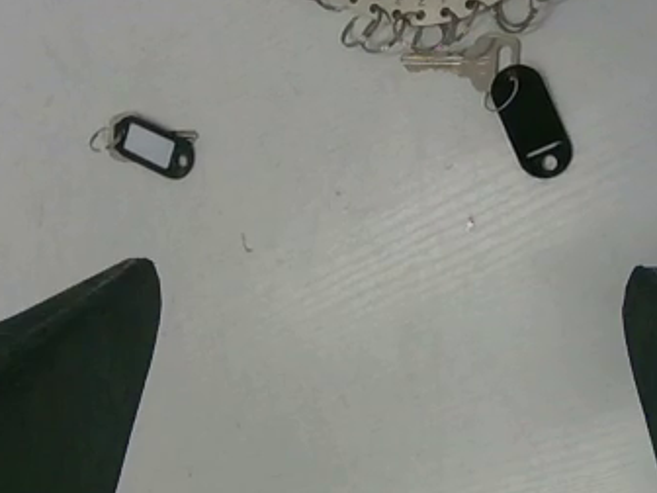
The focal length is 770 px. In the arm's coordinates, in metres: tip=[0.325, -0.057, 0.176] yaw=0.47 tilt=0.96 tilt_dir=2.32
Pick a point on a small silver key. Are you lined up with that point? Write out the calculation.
Small silver key: pixel (478, 63)
Going straight down, the gripper lands at: (557, 247)
Gap right in the image: about -0.033 m
Gap up in the image: about 0.077 m
Image right, in the arm's axes = (cos(yaw), sin(yaw)) = (cos(0.47), sin(0.47)) = (0.892, 0.453)
Image up, in the arm's axes = (-sin(yaw), cos(yaw)) = (-0.453, 0.892)
Move = gap right * image right + gap up * image up = -0.033 * (0.892, 0.453) + 0.077 * (-0.453, 0.892) = (-0.064, 0.054) m
Target = tip + move = (0.325, -0.057) + (-0.064, 0.054) = (0.261, -0.003) m
Distance to move = sqrt((-0.064)^2 + 0.054^2) = 0.084 m
Lined up (within 0.02 m)? 0.084 >= 0.02, so no
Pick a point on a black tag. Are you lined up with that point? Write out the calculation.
Black tag: pixel (521, 96)
Going straight down, the gripper lands at: (557, 247)
Gap right in the image: about -0.013 m
Gap up in the image: about 0.062 m
Image right, in the arm's axes = (cos(yaw), sin(yaw)) = (cos(0.47), sin(0.47)) = (0.892, 0.453)
Image up, in the arm's axes = (-sin(yaw), cos(yaw)) = (-0.453, 0.892)
Move = gap right * image right + gap up * image up = -0.013 * (0.892, 0.453) + 0.062 * (-0.453, 0.892) = (-0.040, 0.049) m
Target = tip + move = (0.325, -0.057) + (-0.040, 0.049) = (0.285, -0.008) m
Distance to move = sqrt((-0.040)^2 + 0.049^2) = 0.063 m
Lined up (within 0.02 m)? 0.063 >= 0.02, so no
